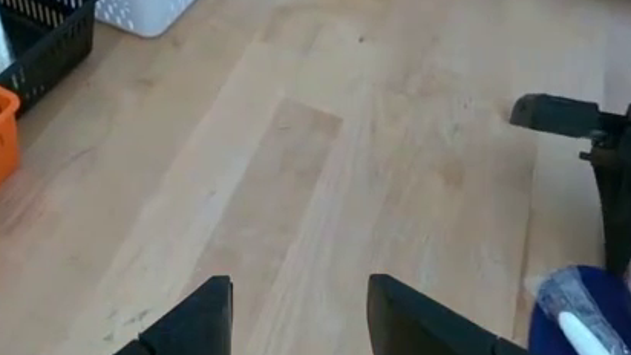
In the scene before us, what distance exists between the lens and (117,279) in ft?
0.90

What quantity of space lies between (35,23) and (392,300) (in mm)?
395

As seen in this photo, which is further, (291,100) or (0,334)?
(291,100)

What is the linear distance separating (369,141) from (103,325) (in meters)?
0.22

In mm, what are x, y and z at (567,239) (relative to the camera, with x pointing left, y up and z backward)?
(-165, -42, -348)

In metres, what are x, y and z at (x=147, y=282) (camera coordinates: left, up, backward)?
(0.097, -0.061, -0.276)

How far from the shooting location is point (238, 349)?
0.26 m

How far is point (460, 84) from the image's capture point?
0.42 meters

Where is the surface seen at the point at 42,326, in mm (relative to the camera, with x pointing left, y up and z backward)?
(149, -82, -250)

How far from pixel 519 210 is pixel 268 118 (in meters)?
0.18

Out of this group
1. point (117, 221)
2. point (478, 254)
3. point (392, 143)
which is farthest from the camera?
point (392, 143)

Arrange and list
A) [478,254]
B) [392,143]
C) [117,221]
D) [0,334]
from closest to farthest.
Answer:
[0,334] → [117,221] → [478,254] → [392,143]

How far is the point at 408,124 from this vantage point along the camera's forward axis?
38.4 centimetres

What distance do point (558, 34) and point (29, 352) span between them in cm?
48.8

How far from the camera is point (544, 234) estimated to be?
34.7cm

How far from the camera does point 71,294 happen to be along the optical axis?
263 millimetres

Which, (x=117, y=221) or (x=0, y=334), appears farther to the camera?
(x=117, y=221)

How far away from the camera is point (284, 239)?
1.013 ft

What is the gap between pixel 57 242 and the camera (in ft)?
0.92

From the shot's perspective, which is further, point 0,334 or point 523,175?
point 523,175

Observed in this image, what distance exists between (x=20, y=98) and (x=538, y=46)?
1.380ft

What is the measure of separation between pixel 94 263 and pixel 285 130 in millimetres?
160

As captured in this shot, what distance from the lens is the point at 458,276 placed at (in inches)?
12.49
